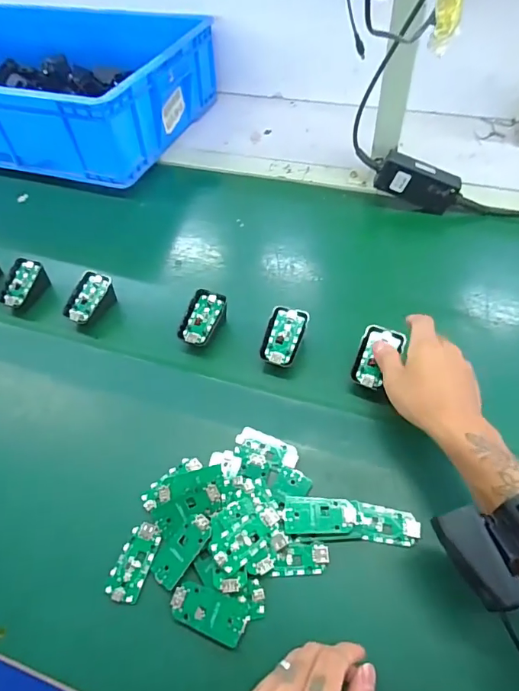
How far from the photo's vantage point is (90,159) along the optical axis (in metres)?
0.719

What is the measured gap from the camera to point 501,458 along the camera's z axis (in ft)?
1.120

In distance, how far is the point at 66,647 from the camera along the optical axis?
0.369m

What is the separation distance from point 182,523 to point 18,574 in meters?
0.155

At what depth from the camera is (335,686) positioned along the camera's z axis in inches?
11.47

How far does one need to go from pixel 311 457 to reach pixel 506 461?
0.172 meters

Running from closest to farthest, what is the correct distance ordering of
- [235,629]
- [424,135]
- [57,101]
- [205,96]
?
[235,629]
[57,101]
[424,135]
[205,96]

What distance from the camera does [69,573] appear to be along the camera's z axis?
407 millimetres

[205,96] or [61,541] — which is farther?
[205,96]

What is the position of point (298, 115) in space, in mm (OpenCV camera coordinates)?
(78, -459, 887)

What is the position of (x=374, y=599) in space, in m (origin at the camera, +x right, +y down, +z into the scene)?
(0.097, 0.216, 0.377)

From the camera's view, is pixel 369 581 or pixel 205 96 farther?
pixel 205 96

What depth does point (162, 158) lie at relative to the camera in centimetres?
80.2

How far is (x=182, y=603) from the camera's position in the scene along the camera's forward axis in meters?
0.374

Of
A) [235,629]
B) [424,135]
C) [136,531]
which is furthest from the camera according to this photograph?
[424,135]

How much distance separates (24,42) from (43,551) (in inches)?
47.51

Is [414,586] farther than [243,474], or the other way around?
[243,474]

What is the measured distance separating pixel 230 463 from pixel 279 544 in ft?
0.292

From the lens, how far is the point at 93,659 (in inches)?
14.29

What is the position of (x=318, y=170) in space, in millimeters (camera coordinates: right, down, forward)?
(102, -301, 765)

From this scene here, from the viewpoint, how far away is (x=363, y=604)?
0.376 metres

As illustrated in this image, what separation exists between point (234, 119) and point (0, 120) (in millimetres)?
419

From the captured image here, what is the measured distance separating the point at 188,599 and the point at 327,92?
918mm
